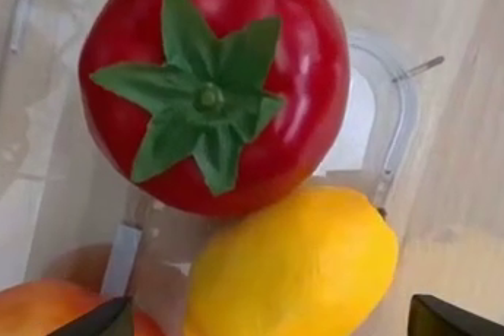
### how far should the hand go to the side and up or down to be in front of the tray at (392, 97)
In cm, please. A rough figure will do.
right by 5 cm / up by 4 cm

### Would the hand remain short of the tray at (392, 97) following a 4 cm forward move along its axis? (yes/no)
yes

